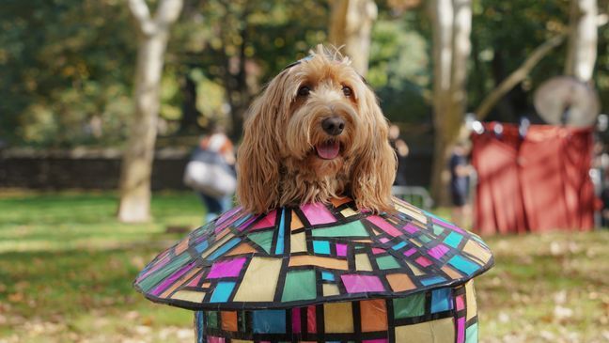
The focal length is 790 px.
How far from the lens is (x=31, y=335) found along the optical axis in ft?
21.6

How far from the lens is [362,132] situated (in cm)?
309

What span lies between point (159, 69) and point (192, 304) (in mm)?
13366

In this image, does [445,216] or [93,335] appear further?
[445,216]

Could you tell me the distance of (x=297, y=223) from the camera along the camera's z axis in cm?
308

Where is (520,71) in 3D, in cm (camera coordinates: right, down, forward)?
(495, -229, 1825)

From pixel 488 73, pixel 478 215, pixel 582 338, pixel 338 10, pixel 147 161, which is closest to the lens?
pixel 582 338

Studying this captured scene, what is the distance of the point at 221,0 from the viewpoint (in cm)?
2836

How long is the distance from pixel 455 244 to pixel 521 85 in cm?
2764

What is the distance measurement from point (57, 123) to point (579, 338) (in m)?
25.5

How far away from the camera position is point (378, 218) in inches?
125

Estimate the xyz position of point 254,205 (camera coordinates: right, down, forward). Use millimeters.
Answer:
(-202, 136, 3189)

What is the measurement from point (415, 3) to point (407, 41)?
6.18 m

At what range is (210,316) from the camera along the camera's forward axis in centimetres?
313

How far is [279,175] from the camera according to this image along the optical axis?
3.21 m

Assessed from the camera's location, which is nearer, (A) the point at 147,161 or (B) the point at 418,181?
(A) the point at 147,161

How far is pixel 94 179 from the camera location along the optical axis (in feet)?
94.9

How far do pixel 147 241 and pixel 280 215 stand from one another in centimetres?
924

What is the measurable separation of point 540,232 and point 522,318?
20.5ft

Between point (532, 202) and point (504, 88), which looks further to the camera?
point (504, 88)

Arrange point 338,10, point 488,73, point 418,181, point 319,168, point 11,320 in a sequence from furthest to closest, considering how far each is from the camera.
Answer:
point 488,73
point 418,181
point 338,10
point 11,320
point 319,168

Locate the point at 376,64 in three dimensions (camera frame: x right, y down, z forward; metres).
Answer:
(2.82, -4.20, 31.19)

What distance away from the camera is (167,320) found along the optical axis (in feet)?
22.8
